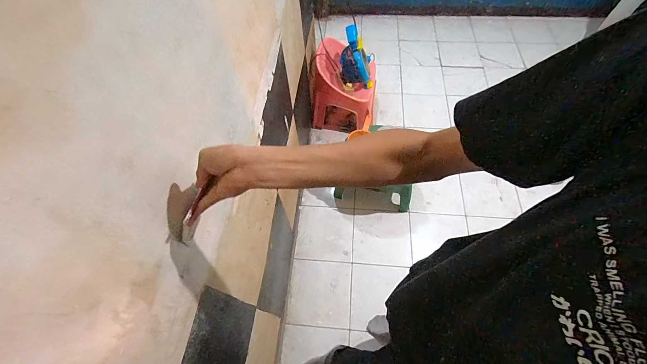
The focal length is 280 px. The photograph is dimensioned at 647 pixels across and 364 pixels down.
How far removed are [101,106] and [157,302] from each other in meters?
0.262

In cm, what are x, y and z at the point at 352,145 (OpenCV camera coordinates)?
(3.9, -4.9, 38.4)

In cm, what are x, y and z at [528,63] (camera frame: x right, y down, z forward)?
(152.9, -88.0, 211.6)

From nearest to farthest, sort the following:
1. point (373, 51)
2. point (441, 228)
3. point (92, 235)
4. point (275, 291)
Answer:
point (92, 235)
point (275, 291)
point (441, 228)
point (373, 51)

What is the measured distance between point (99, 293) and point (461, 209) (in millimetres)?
1528

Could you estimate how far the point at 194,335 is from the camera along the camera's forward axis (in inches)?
30.03

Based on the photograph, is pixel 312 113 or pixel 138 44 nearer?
pixel 138 44

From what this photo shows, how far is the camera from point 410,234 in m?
1.477

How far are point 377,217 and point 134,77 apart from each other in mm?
1317

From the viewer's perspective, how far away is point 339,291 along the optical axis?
1342 mm

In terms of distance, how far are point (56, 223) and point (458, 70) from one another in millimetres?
2215

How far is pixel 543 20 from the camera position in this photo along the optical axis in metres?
2.141

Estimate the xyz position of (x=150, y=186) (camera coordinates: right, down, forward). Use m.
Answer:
(-0.218, 0.006, 0.360)

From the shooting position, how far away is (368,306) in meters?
1.308

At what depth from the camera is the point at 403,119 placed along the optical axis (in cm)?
180.9

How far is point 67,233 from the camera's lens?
24.9cm

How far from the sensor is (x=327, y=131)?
1729mm

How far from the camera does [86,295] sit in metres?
0.271

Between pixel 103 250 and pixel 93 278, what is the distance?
0.027 m

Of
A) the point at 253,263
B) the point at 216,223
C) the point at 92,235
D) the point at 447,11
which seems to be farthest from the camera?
the point at 447,11

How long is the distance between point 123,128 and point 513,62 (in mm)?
2506

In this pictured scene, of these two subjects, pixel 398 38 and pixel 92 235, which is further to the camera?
pixel 398 38

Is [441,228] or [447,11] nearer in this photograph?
[441,228]
